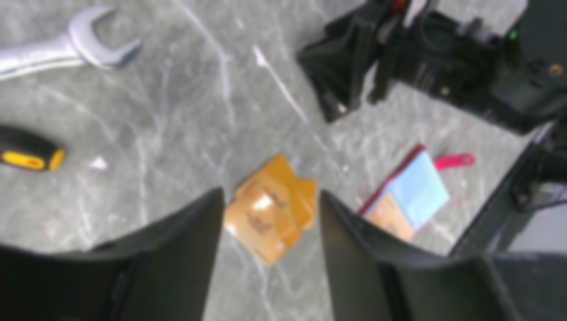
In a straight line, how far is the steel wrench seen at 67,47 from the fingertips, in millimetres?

202 mm

